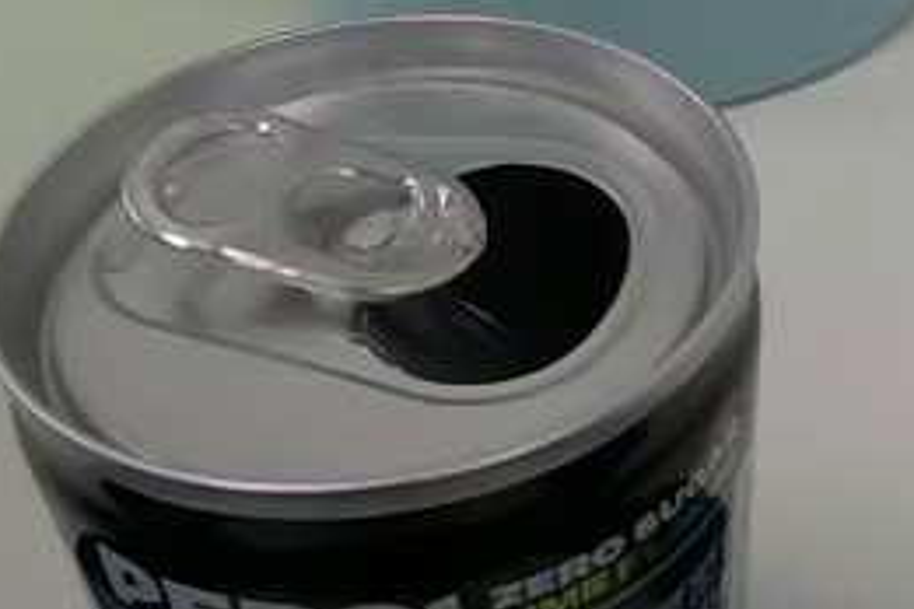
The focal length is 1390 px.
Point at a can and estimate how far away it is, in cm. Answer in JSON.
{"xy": [407, 463], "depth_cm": 7.9}
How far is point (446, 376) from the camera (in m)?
0.084
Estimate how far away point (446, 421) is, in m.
0.081
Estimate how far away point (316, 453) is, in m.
0.080
